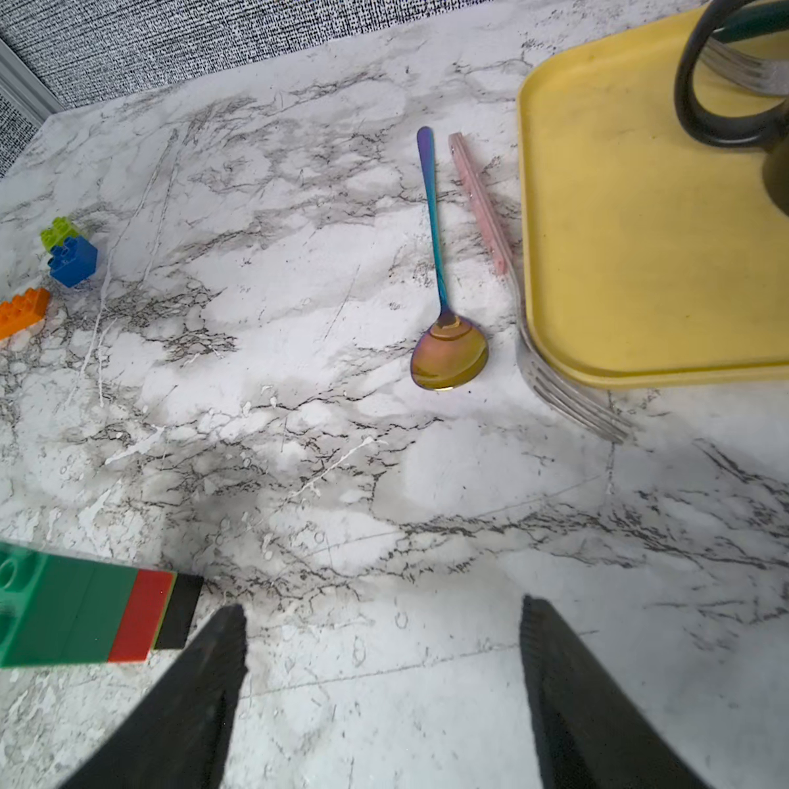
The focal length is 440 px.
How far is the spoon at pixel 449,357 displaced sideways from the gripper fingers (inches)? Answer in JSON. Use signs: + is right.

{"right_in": 1.3}

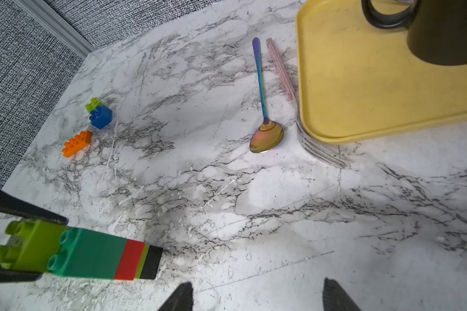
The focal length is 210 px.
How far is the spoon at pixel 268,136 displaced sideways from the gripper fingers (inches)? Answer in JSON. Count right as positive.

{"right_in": 0.4}

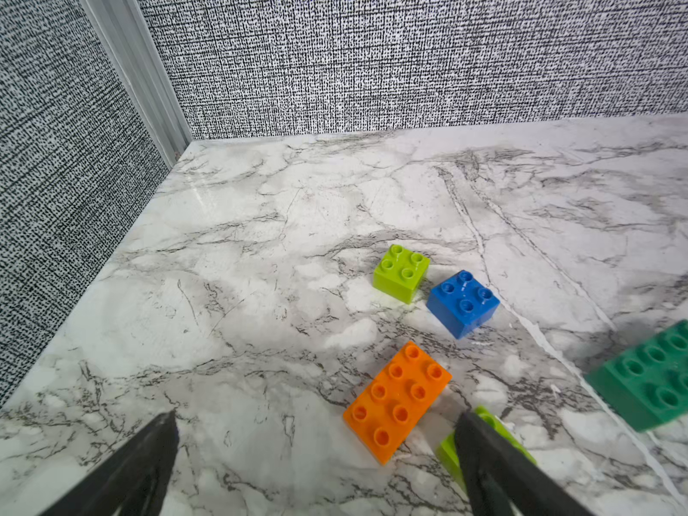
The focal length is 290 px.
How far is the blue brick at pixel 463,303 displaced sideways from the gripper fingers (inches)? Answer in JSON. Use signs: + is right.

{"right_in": 3.9}

